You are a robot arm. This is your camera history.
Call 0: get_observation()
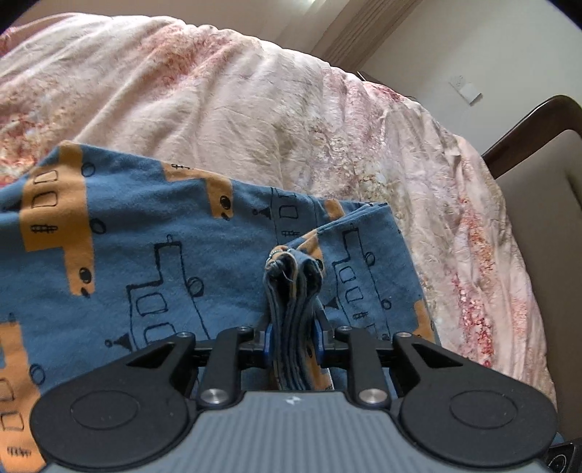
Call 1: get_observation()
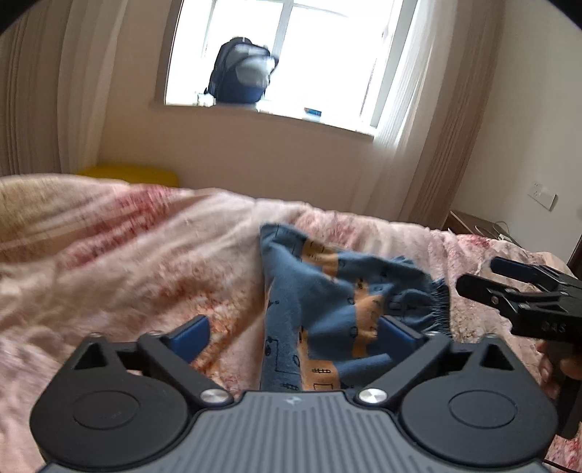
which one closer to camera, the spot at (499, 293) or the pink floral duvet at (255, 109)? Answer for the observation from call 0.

The pink floral duvet at (255, 109)

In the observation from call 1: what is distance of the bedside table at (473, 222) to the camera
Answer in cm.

95.1 cm

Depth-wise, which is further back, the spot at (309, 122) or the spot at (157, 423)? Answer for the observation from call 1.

The spot at (309, 122)

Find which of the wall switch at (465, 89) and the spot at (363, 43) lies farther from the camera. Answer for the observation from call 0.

The spot at (363, 43)

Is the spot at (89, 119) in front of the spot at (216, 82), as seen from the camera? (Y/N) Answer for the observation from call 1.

Y

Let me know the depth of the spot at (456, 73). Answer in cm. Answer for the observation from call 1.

96.8 cm

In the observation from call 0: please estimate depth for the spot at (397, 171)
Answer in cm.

28.4 cm

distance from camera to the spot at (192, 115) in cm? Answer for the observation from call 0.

16.5 cm

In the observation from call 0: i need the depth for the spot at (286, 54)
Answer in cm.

25.5 cm

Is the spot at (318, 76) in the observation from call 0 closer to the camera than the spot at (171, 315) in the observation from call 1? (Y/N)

N

